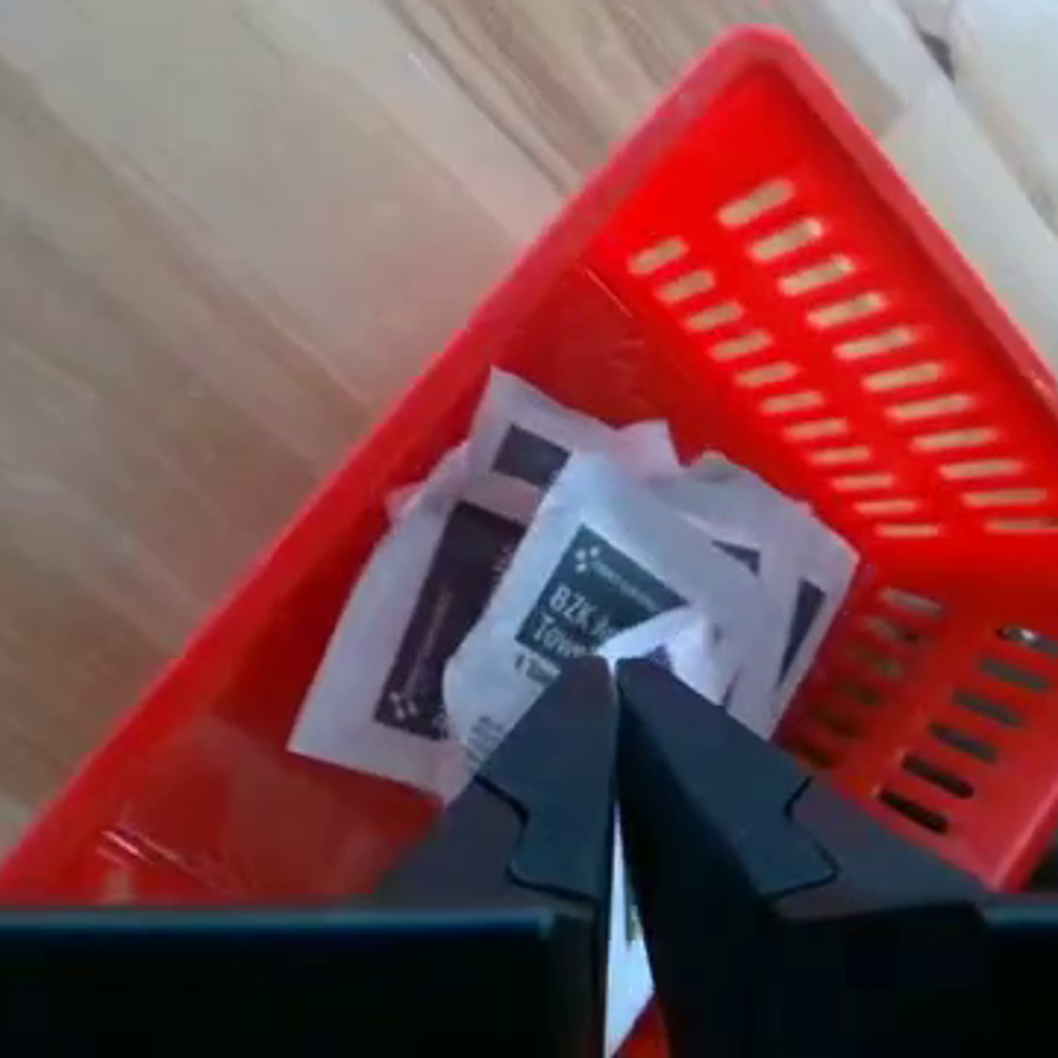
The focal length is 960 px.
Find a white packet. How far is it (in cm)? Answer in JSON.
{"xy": [374, 724], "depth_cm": 15.1}
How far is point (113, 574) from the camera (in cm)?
16.2
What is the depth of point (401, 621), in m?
0.151
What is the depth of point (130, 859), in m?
0.159
